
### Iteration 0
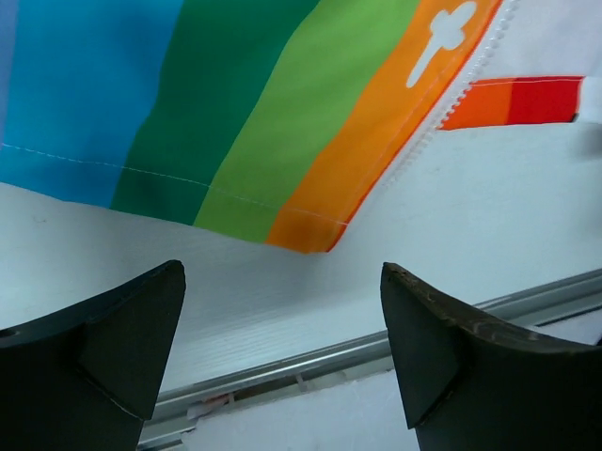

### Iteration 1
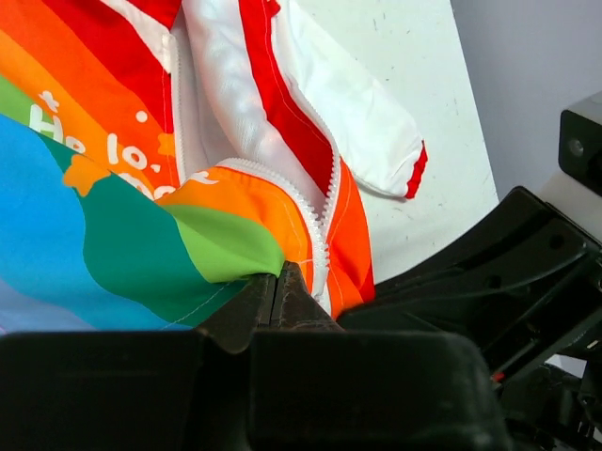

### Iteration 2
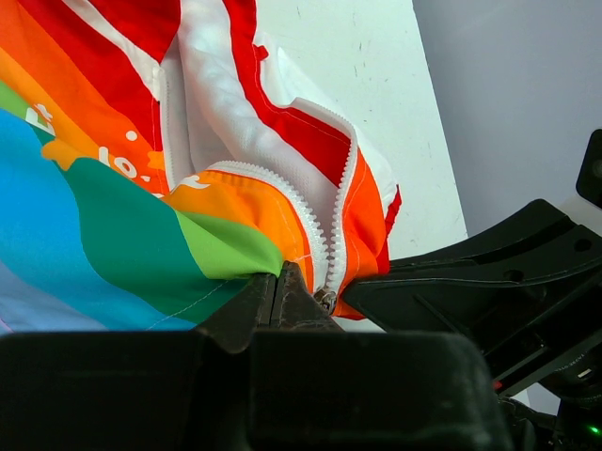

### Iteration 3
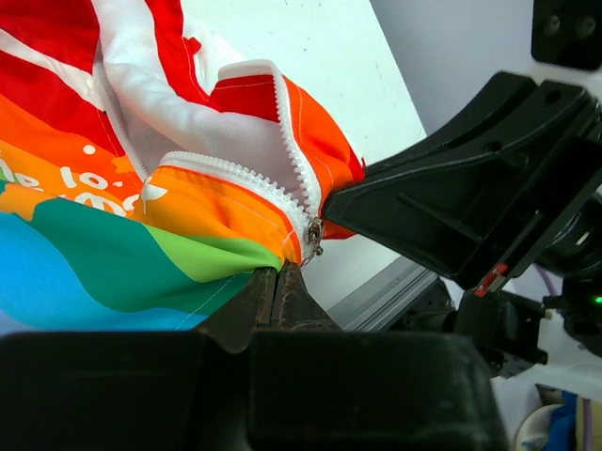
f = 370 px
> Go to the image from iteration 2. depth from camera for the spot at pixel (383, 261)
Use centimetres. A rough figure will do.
Roughly 18 cm
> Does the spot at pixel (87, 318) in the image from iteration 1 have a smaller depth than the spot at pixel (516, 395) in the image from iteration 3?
Yes
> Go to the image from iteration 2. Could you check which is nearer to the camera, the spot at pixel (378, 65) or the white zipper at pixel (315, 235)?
The white zipper at pixel (315, 235)
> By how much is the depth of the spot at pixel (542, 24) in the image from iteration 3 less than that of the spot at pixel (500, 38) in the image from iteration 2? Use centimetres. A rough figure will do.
39 cm
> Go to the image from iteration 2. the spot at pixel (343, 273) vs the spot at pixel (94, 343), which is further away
The spot at pixel (343, 273)
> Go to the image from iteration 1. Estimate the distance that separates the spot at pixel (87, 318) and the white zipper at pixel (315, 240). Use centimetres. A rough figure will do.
Roughly 10 cm
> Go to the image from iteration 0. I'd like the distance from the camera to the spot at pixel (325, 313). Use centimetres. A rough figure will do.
Roughly 22 cm
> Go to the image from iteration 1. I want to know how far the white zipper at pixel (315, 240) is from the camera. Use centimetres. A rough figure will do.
Roughly 16 cm
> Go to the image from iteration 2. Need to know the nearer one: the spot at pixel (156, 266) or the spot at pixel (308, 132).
The spot at pixel (156, 266)
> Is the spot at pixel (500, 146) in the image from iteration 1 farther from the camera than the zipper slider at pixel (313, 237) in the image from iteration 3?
Yes
